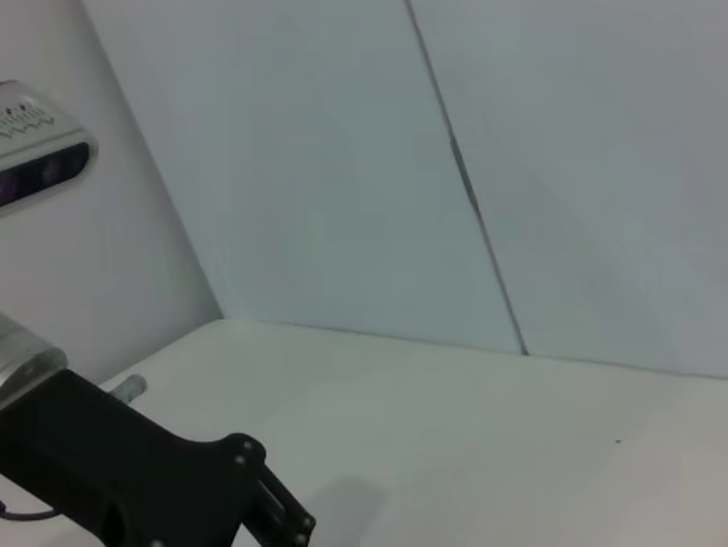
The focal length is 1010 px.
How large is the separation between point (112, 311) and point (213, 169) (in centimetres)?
18.9

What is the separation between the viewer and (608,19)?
1.653 ft

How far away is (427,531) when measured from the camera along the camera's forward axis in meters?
0.53

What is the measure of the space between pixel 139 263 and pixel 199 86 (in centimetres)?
22.3

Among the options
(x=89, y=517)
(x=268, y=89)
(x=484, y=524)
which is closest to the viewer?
(x=89, y=517)

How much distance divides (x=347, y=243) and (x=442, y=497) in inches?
10.34

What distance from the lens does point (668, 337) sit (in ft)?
1.91

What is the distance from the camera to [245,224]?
87.6cm

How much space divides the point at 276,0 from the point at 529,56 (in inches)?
8.48

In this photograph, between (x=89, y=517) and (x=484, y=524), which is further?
(x=484, y=524)

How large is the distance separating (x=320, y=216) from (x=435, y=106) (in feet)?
0.60

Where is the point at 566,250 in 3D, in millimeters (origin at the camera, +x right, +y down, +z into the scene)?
(121, -14, 604)

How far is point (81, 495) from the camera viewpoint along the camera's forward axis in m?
0.39

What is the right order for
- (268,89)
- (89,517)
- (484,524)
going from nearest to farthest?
(89,517)
(484,524)
(268,89)

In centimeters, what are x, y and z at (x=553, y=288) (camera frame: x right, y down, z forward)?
(11.8, 0.9, 63.0)

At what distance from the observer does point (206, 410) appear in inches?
30.95

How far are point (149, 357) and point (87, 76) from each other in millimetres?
264

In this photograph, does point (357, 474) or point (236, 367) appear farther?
point (236, 367)

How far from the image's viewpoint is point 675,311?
569mm

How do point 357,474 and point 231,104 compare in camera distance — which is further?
point 231,104

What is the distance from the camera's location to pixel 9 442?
39.8 cm

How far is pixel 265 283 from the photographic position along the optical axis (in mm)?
904

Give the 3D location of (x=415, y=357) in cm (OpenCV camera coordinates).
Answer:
(3.8, 6.2, 74.6)
